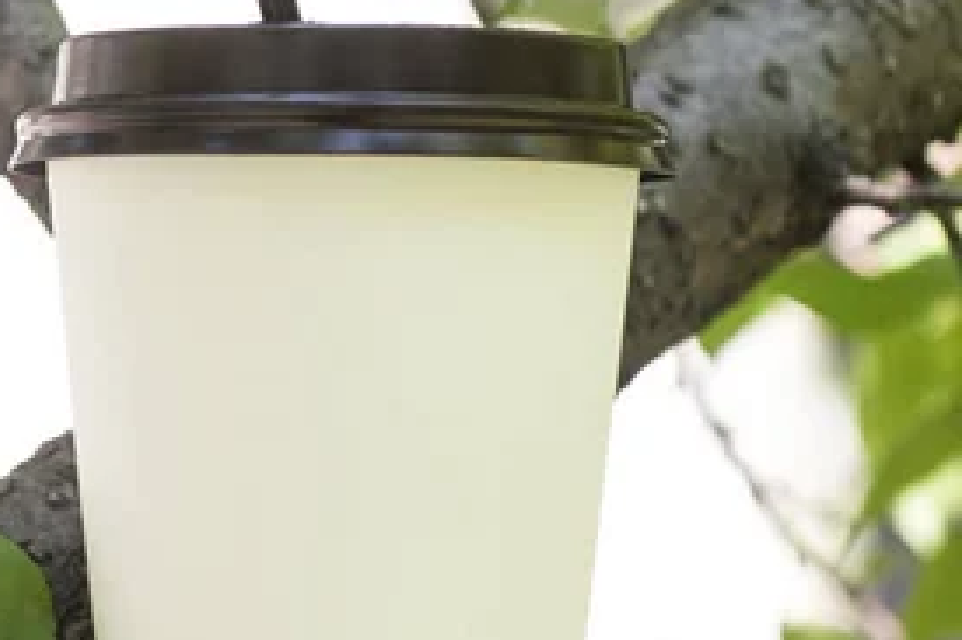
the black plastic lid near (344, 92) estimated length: 8.6 cm
